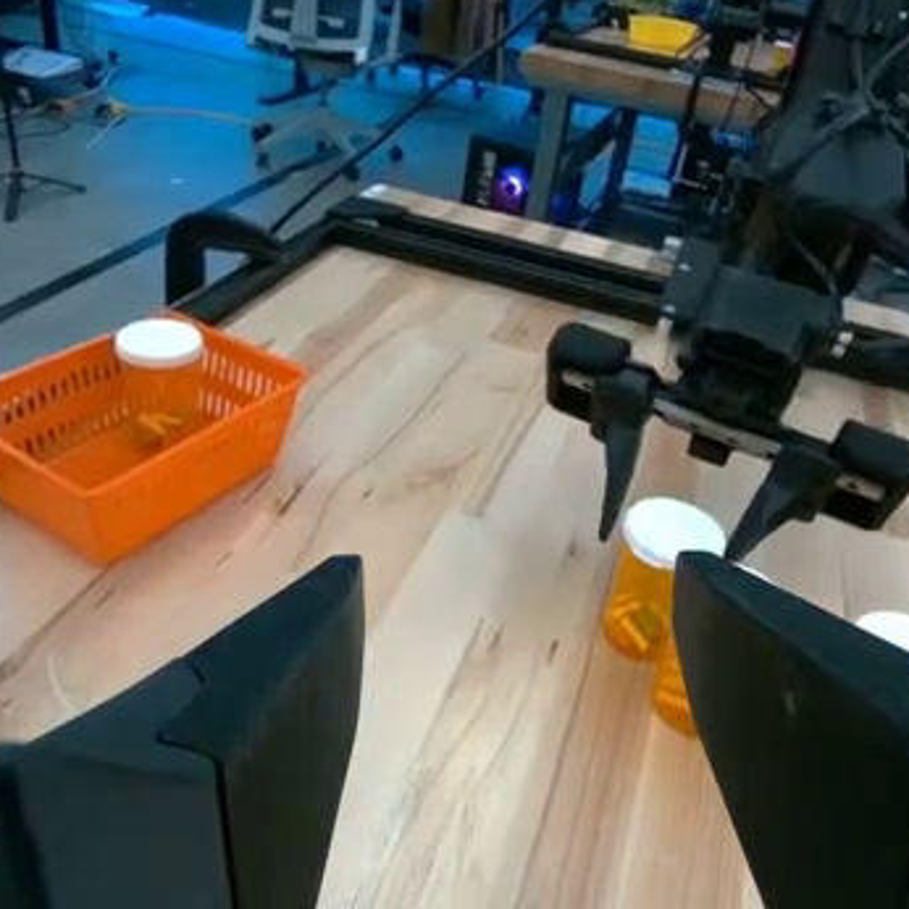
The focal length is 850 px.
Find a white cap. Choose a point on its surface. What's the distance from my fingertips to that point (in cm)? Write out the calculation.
Where the fingertips would meet: at (529, 593), depth ~ 11.0 cm
White cap: at (161, 342), depth ~ 45.0 cm
Ahead = object depth - fingertip depth = 45.0 - 11.0 = 34.0 cm
Right of the fingertips ~ -16.3 cm
Down from the fingertips ~ -7.3 cm
Straight-line distance = sqrt(ahead**2 + right**2 + down**2) = sqrt(34.0**2 + (-16.3)**2 + (-7.3)**2) = 38.4 cm
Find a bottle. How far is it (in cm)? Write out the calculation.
Location: (668, 526)
Edge pixels: (608, 638), (691, 504)
Size in pixels = sqrt((691 - 608)**2 + (638 - 504)**2) = 158 px
Actual size ~ 7.5 cm
Depth = focal length * actual size / size in pixels = 850 * 7.5 / 158 = 40.3 cm
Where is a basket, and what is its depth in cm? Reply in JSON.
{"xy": [114, 487], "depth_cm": 37.5}
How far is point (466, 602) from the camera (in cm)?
41.5
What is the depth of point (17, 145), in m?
3.239
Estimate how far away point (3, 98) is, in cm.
323.5
